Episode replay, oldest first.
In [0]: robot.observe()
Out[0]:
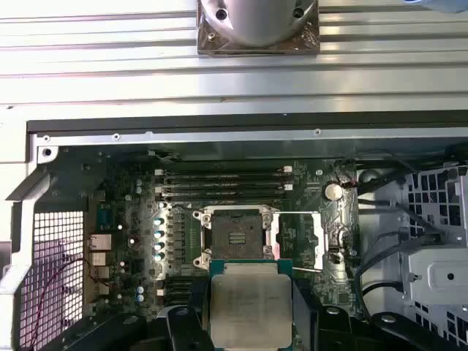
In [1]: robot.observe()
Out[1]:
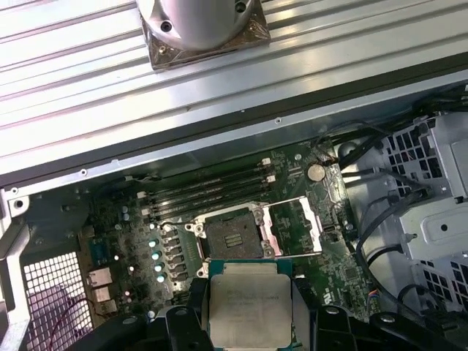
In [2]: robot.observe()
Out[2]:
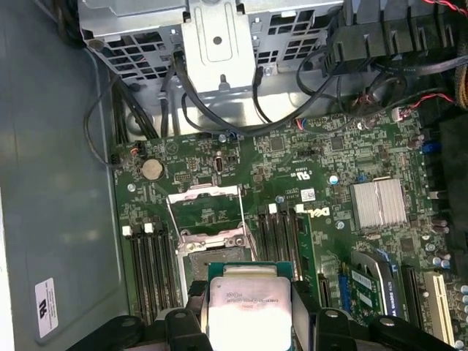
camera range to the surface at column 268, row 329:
14 cm
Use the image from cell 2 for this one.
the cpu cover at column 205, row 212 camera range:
28 cm
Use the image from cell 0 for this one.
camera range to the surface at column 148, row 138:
20 cm
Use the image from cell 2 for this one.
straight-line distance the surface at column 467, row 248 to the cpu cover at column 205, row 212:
24 cm
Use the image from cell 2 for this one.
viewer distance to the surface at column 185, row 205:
28 cm
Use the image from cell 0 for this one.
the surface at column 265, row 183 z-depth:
34 cm
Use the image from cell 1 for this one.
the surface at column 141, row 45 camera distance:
38 cm
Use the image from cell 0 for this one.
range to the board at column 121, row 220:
34 cm
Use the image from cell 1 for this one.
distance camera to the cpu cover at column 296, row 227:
34 cm
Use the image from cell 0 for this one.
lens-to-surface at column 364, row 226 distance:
35 cm
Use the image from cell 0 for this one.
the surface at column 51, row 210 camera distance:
26 cm
